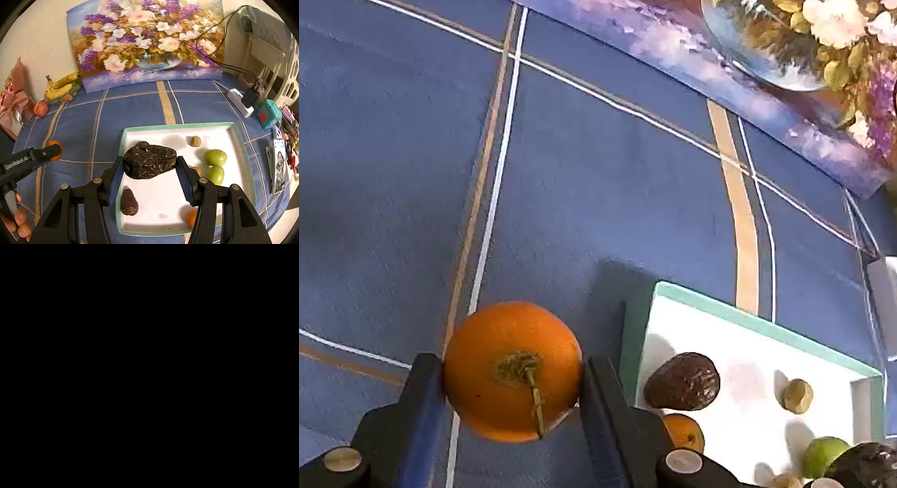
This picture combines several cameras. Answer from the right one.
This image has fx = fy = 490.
what is distance of the white tray at pixel (x=690, y=319) to the camera
(A) 307 mm (B) 454 mm (C) 671 mm (D) 208 mm
(A)
Between the point at (x=390, y=350) and the point at (x=592, y=317), which is at greater depth?
(A) the point at (x=390, y=350) (B) the point at (x=592, y=317)
(B)
What is the distance between the camera and the point at (x=598, y=43)?
(A) 389 mm (B) 210 mm
(A)
If you stretched a string from the point at (x=384, y=134) straight to the point at (x=598, y=43), how long would it be?
(A) 50 mm (B) 450 mm (C) 216 mm (D) 104 mm
(C)
distance camera the point at (x=384, y=134)
(A) 513 mm (B) 244 mm
(B)
